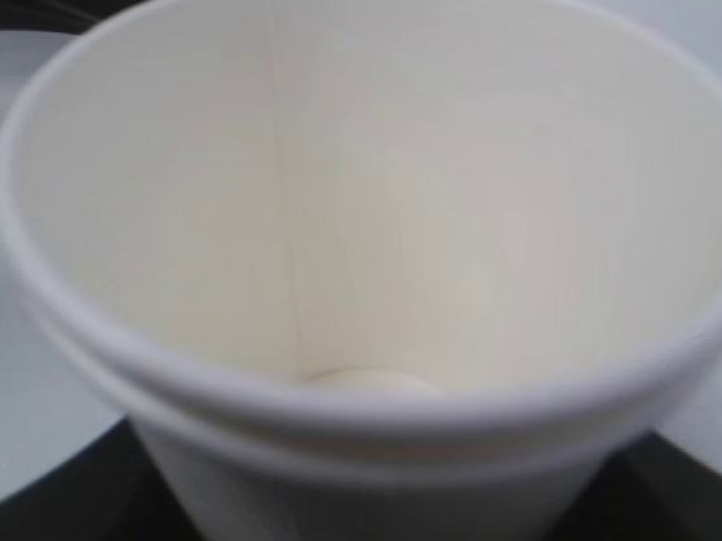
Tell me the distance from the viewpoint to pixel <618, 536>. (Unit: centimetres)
7.6 centimetres
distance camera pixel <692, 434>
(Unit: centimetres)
13.3 centimetres
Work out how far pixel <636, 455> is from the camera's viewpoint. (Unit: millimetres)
82 millimetres
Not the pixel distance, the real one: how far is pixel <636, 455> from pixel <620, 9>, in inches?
11.7 inches
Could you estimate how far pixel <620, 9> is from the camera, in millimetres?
317 millimetres
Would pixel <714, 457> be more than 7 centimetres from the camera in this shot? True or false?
true
